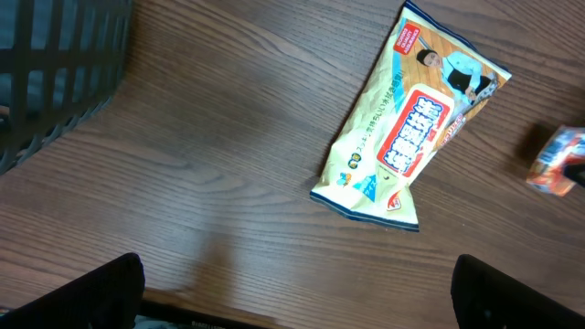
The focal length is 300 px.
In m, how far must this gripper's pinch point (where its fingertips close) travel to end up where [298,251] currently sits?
0.305

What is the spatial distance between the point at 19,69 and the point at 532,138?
19.54 inches

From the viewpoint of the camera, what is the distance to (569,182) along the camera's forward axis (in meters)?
0.346

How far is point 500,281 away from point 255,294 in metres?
0.376

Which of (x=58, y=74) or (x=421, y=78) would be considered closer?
(x=58, y=74)

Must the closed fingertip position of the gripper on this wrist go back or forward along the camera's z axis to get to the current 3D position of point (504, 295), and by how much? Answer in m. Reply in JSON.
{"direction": "back", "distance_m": 0.026}

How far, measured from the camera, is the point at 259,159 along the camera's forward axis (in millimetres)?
341

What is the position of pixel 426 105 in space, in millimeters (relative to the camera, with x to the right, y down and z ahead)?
(136, -61, 303)

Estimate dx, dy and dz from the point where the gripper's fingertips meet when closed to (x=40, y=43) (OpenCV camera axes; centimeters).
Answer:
(-11.9, -9.1, 4.4)

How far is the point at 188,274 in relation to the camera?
0.380 meters

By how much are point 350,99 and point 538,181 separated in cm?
25.8

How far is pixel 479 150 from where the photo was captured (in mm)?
375

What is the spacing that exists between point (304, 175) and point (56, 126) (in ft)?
0.790

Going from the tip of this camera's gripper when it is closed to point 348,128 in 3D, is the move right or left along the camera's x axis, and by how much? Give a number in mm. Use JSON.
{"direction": "right", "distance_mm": 62}

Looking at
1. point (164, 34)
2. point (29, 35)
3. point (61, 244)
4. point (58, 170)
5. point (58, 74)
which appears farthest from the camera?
point (61, 244)

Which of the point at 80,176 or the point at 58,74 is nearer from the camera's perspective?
the point at 58,74

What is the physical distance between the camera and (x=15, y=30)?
0.120 m

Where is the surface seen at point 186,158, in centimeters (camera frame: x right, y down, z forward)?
(-11.9, -0.8, 33.0)

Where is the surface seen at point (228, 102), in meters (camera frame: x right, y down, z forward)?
(-0.070, -0.067, 0.316)

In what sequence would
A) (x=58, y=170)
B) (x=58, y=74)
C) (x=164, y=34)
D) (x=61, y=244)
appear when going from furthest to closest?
1. (x=61, y=244)
2. (x=58, y=170)
3. (x=164, y=34)
4. (x=58, y=74)

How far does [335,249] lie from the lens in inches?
15.58

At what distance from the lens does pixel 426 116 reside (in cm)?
30.5

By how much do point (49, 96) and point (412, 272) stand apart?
1.471ft

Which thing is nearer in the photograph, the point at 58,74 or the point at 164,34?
the point at 58,74

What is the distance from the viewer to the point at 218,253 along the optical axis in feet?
1.231

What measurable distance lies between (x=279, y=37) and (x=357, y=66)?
90 millimetres

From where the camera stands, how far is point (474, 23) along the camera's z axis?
32.2 centimetres
